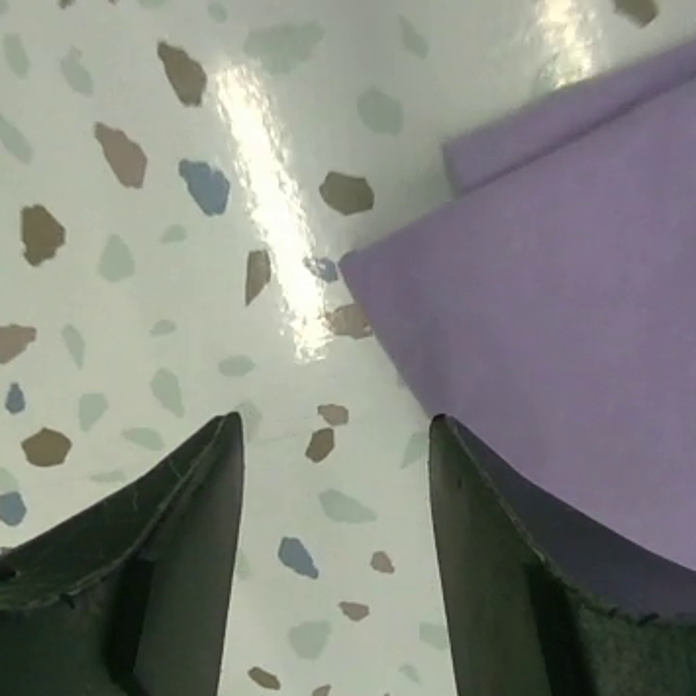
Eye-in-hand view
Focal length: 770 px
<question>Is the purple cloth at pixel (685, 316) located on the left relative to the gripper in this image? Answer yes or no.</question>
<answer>no</answer>
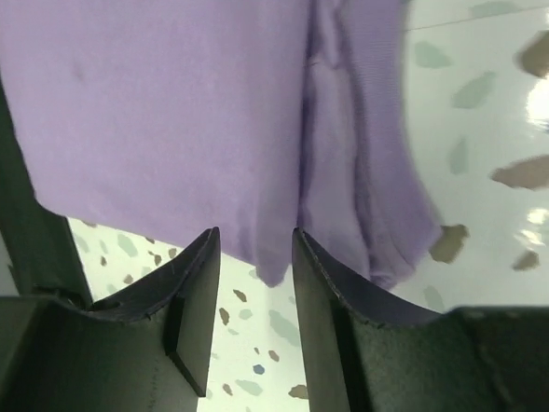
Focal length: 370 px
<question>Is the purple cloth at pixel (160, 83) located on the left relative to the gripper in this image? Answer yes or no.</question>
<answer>yes</answer>
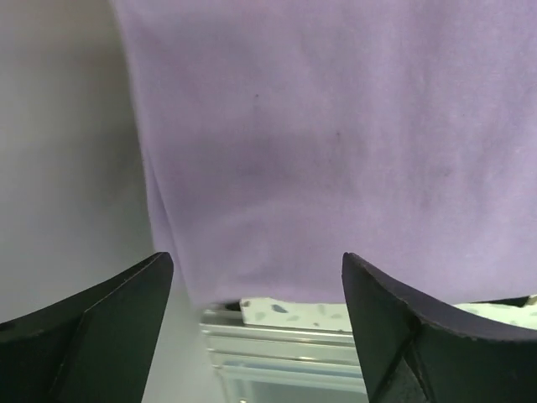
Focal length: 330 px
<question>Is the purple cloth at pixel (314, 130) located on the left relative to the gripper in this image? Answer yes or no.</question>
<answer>no</answer>
